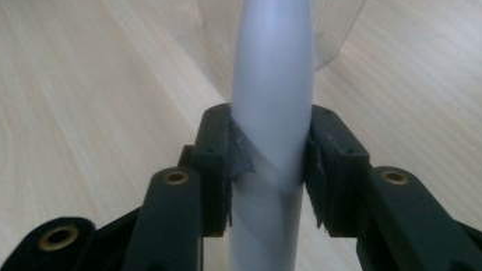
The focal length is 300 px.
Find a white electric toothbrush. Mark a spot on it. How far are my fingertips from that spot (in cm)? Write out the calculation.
Where the fingertips would meet: pixel (262, 125), depth ~ 11.2 cm
White electric toothbrush: pixel (273, 83), depth ~ 8.2 cm
Ahead = object depth - fingertip depth = 8.2 - 11.2 = -3.0 cm
Right of the fingertips ~ 0.1 cm
Down from the fingertips ~ -1.3 cm
Total distance = sqrt(ahead**2 + right**2 + down**2) = sqrt((-3.0)**2 + 0.1**2 + (-1.3)**2) = 3.3 cm
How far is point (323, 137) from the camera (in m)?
0.082
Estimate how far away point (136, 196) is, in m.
0.204
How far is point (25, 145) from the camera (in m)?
0.222
